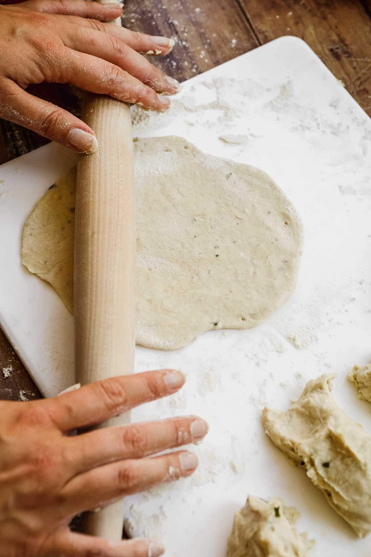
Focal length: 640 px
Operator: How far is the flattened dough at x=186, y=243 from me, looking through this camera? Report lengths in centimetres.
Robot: Its depth is about 39.2 cm.
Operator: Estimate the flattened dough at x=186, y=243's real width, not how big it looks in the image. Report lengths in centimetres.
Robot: Looks like 12.3 cm.
